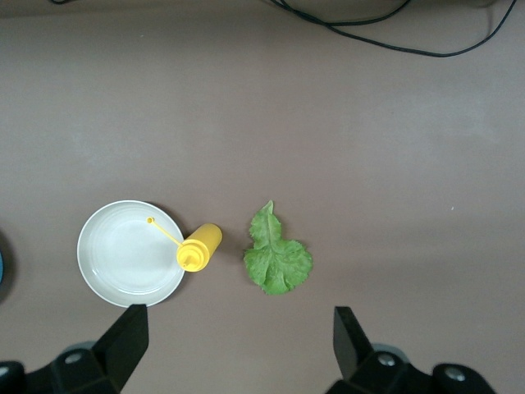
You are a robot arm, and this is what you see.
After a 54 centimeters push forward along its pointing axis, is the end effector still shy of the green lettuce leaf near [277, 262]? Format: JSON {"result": false}
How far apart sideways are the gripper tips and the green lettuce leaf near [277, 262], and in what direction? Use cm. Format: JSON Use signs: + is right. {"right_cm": 3.9}
